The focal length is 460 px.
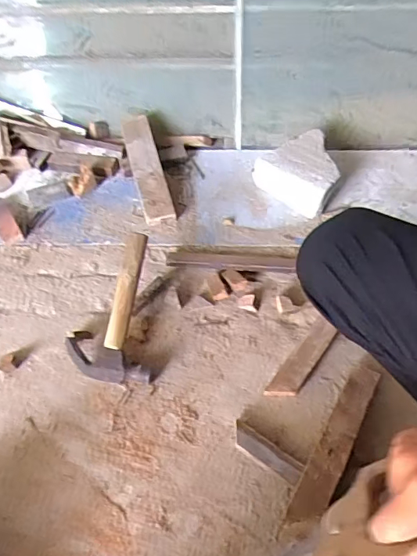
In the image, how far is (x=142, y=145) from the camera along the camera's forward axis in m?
0.817

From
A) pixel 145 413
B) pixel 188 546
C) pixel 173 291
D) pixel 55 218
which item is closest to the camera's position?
pixel 188 546

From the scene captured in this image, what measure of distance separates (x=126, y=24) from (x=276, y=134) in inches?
12.76

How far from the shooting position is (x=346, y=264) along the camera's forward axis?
0.448m

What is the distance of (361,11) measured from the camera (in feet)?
2.669

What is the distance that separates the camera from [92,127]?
878mm

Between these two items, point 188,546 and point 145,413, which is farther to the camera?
point 145,413

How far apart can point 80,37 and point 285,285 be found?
0.563 meters

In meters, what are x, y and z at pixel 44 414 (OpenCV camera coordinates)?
(-0.230, 0.191, 0.640)

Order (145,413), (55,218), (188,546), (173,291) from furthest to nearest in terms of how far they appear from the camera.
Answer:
1. (55,218)
2. (173,291)
3. (145,413)
4. (188,546)

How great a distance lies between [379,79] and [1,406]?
2.780 ft

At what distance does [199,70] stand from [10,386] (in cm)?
62.7

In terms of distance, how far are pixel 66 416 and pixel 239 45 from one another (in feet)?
2.221

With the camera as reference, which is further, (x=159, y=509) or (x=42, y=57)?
(x=42, y=57)

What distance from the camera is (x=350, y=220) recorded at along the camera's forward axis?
0.484 meters

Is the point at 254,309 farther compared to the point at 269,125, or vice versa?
the point at 269,125

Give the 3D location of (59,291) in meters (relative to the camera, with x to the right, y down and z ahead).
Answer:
(-0.239, 0.022, 0.746)

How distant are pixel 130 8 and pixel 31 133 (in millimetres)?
280

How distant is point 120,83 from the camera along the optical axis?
2.825ft

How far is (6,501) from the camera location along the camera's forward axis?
1.893ft

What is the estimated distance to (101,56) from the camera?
2.773 ft

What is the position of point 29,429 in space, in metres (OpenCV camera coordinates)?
(-0.246, 0.208, 0.628)

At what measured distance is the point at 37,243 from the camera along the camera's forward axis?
791 mm
